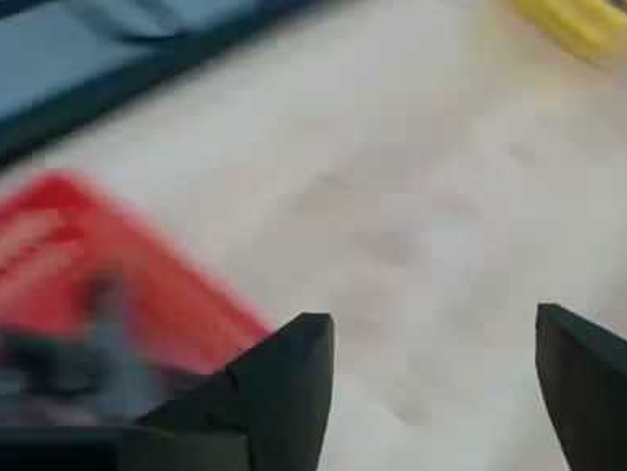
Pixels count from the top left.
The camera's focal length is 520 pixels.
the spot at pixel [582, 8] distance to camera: 17 in
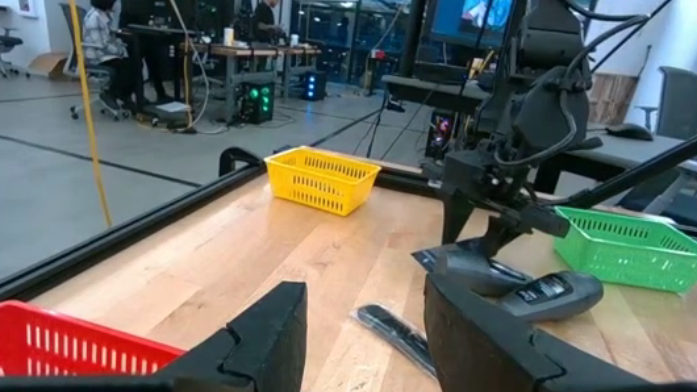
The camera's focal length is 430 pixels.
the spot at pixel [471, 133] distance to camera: 26 in
